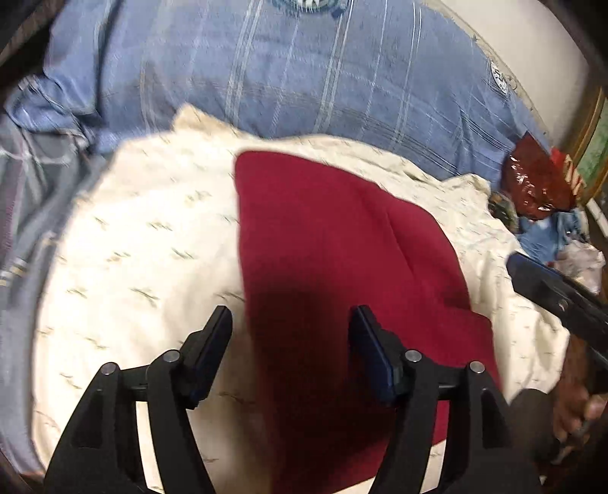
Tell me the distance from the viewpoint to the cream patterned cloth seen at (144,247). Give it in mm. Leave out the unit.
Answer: 172
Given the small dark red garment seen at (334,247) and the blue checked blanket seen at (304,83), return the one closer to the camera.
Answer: small dark red garment
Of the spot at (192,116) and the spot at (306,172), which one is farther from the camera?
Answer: spot at (192,116)
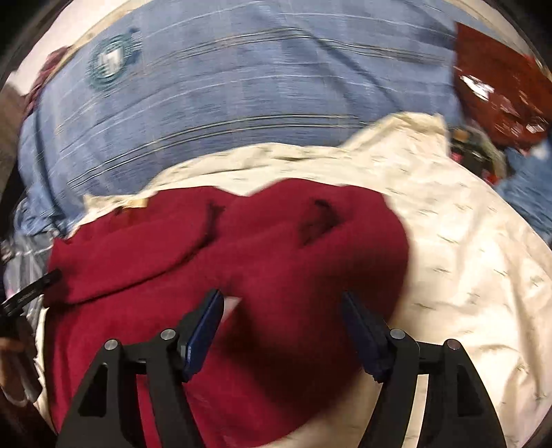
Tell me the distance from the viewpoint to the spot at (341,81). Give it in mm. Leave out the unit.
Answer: 243
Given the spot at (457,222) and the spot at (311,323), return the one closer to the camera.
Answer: spot at (311,323)
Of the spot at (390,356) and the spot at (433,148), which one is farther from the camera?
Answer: spot at (433,148)
